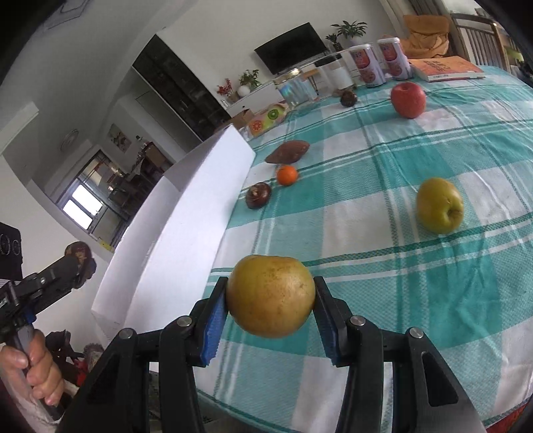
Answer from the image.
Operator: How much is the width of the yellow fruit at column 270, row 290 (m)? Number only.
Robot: 0.044
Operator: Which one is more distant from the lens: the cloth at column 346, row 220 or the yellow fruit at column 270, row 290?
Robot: cloth
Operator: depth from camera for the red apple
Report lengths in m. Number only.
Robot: 0.220
